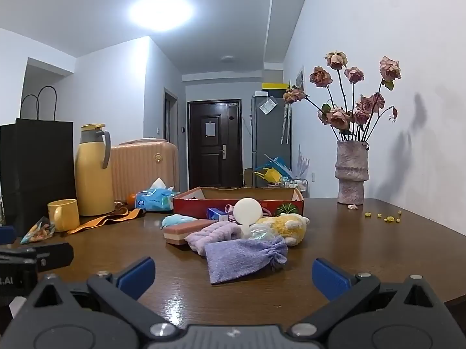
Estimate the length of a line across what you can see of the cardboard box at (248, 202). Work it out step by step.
Physical span ≈ 32.1 cm
Edges: (173, 202), (303, 202)
Apparent span = 303 − 173 = 130 px
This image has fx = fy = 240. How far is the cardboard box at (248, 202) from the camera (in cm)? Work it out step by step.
Distance = focal length × physical span ÷ apparent span = 240 × 32.1 ÷ 130 = 59.3 cm
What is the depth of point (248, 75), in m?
4.437
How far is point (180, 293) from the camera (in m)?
0.300
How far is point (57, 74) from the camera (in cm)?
274.0
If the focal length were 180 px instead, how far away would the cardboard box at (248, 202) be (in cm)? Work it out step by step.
Distance = focal length × physical span ÷ apparent span = 180 × 32.1 ÷ 130 = 44.4 cm
